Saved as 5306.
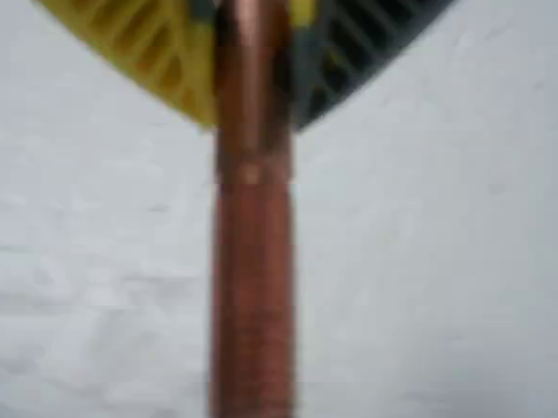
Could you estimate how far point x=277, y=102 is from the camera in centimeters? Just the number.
9.9
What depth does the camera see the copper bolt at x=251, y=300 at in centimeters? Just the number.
9.6
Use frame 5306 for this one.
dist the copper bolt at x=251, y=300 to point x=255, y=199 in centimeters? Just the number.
2.3
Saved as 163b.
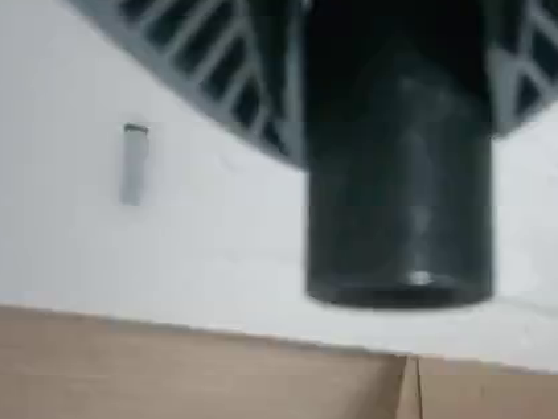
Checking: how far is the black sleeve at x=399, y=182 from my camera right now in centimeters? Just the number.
8.1
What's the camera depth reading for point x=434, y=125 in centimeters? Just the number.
8.2
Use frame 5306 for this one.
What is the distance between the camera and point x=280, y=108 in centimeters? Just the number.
10.0
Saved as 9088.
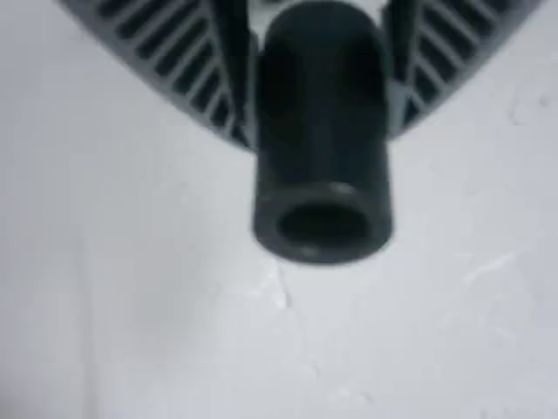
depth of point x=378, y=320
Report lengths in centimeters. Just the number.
21.2
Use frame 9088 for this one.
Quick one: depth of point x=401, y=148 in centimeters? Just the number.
17.8
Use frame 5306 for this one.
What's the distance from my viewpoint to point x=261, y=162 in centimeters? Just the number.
9.8
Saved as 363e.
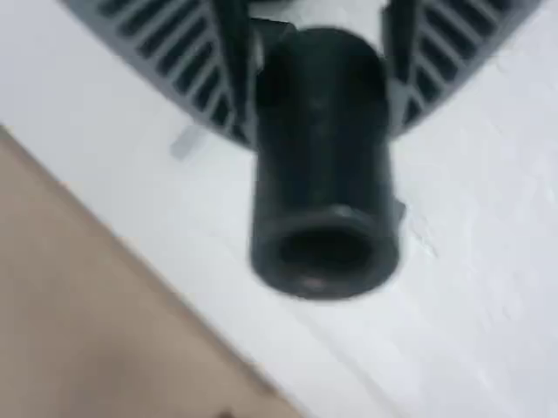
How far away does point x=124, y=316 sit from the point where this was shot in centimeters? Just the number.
26.2
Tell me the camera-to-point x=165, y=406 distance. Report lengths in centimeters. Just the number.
26.5
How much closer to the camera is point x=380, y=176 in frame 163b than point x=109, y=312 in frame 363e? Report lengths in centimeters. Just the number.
17.8
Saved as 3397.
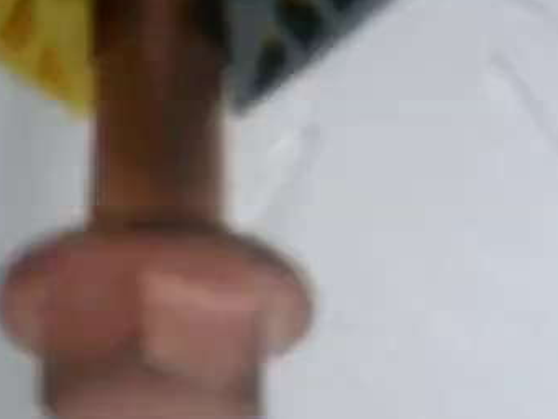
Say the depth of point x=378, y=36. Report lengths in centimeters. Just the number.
17.1
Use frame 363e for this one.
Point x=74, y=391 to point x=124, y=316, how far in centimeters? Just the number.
5.7
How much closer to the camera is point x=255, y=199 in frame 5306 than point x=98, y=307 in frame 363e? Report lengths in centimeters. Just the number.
16.2
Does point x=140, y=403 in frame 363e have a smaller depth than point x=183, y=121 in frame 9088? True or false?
false
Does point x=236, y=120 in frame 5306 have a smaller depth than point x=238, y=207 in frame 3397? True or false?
true
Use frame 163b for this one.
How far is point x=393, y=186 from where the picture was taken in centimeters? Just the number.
8.2
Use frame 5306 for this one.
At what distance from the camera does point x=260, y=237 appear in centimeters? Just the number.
9.7
